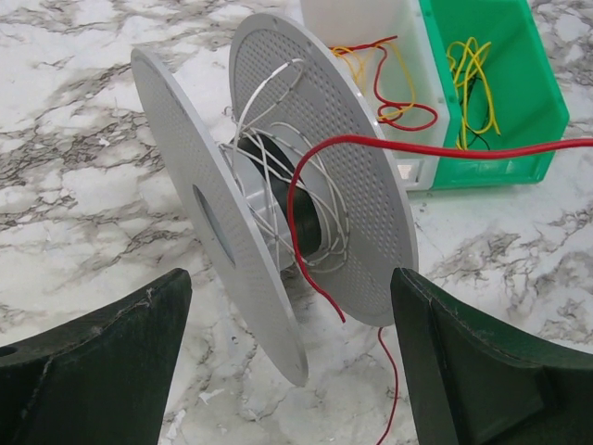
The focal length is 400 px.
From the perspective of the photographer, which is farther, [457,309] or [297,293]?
[297,293]

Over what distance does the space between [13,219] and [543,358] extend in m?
0.358

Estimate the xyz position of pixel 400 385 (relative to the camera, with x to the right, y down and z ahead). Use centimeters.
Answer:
(8.6, 13.4, 32.4)

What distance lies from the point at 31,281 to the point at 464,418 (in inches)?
12.55

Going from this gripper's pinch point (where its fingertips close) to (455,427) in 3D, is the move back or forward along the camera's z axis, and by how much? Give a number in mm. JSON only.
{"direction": "back", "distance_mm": 64}

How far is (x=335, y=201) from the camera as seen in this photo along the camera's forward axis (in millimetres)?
214

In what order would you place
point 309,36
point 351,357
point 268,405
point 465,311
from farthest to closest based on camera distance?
point 351,357
point 268,405
point 309,36
point 465,311

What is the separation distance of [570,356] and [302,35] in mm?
154

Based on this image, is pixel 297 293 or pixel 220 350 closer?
pixel 220 350

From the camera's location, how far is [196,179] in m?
0.193

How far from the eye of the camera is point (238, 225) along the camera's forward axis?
0.506 ft

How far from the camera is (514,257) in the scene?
381mm

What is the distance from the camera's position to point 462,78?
1.407ft

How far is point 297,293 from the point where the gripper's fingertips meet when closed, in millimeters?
188

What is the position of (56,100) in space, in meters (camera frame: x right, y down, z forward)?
(-0.205, -0.104, 0.348)

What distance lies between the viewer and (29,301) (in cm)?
29.6

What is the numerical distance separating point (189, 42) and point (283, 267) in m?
0.277

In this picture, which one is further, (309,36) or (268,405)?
(268,405)

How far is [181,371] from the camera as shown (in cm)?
30.0

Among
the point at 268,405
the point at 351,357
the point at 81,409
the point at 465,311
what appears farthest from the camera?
the point at 351,357

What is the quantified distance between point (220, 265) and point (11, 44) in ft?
0.912

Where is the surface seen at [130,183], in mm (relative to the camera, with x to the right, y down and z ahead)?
(-137, -32, 337)

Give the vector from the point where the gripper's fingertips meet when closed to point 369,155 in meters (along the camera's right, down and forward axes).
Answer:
(0.032, -0.049, 0.021)

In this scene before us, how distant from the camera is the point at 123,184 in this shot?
33.5 cm

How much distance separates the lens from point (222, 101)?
37.7 cm

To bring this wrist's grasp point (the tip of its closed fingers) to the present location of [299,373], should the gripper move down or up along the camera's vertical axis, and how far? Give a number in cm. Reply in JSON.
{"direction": "down", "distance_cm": 4.8}

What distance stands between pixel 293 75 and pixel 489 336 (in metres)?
0.157
